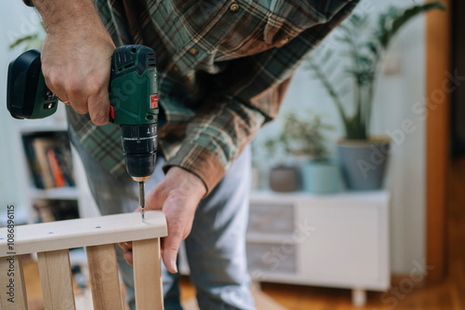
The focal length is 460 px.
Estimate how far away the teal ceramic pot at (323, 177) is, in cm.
207.0
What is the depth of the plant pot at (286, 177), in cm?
216.4
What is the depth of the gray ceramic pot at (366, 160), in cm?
205.5
